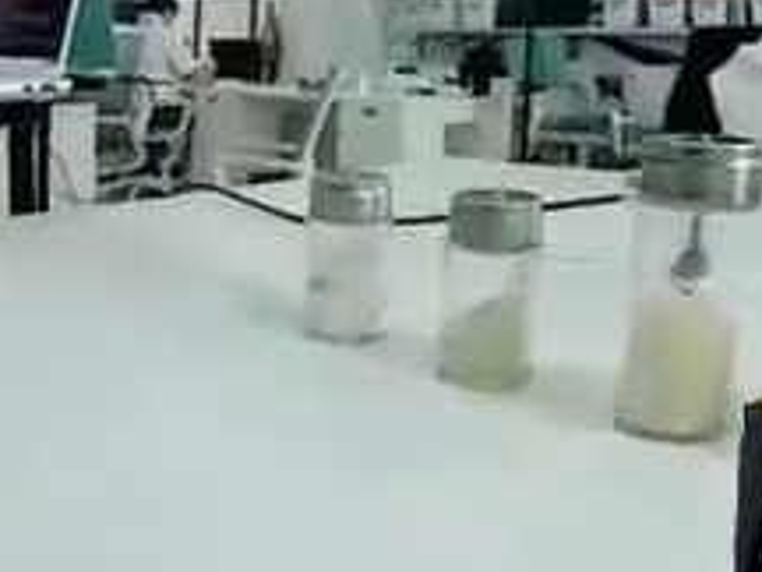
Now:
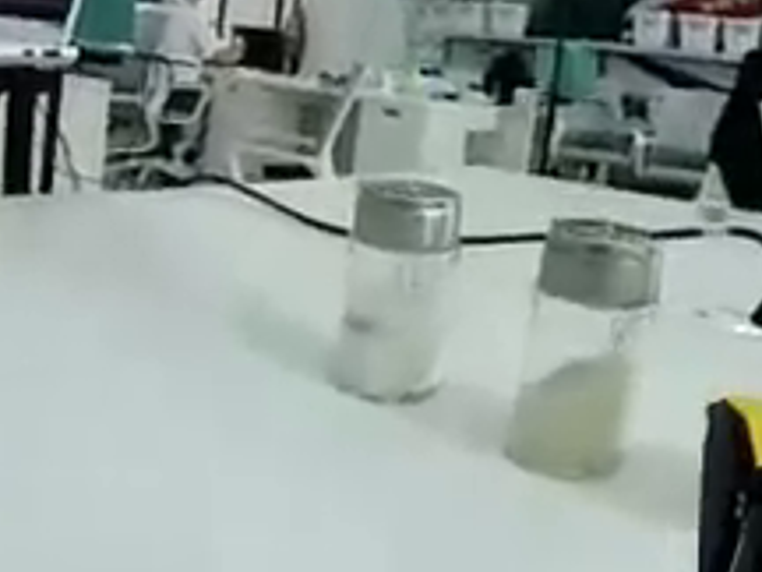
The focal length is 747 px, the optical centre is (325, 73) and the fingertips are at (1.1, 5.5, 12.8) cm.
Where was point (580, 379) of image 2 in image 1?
[506, 322]
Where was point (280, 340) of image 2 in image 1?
[263, 309]
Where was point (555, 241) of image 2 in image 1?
[458, 207]
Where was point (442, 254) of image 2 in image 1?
[380, 227]
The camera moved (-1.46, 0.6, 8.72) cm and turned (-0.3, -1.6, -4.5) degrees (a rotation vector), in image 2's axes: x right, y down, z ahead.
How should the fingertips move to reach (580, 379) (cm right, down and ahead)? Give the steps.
In image 1: (506, 322)
Lens distortion: too large to triangulate
Depth ~ 22.9 cm
Right of the camera ~ 8.7 cm
Down from the camera ~ 10.5 cm
Offset = (right, down, depth) - fingertips = (8.7, 10.5, 22.9) - (1.1, 5.5, 12.8) = (7.6, 5.0, 10.1) cm
If I closed now, would that point be between the fingertips? no
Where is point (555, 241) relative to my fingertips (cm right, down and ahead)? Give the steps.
In image 1: (458, 207)
Lens distortion: too large to triangulate
Depth ~ 24.6 cm
Right of the camera ~ 8.0 cm
Down from the camera ~ 5.8 cm
Offset = (right, down, depth) - fingertips = (8.0, 5.8, 24.6) - (1.1, 5.5, 12.8) = (6.9, 0.3, 11.8) cm
If I closed now, would that point be between the fingertips? no
